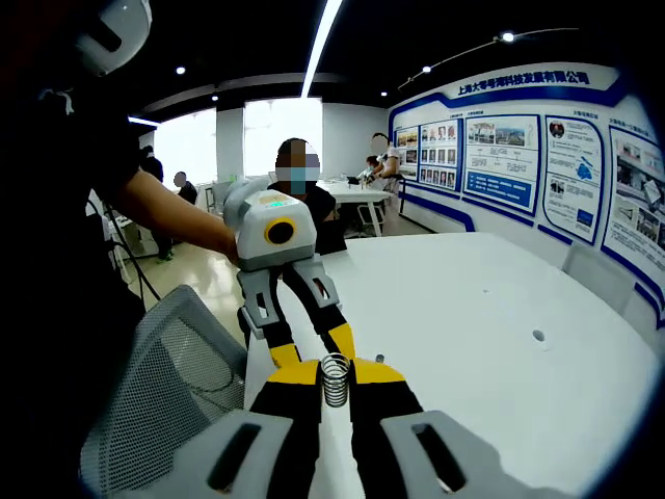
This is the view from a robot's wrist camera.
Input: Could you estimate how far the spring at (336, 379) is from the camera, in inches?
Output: 4 inches or so.
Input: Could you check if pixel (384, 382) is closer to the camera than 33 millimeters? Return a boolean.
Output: false
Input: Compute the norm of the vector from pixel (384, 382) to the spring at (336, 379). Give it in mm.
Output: Best guess: 33 millimeters.
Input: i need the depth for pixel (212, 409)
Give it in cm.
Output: 22 centimeters.
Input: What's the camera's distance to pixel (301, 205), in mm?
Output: Maybe 185 millimeters.
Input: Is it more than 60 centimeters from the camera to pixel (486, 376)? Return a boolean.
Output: false
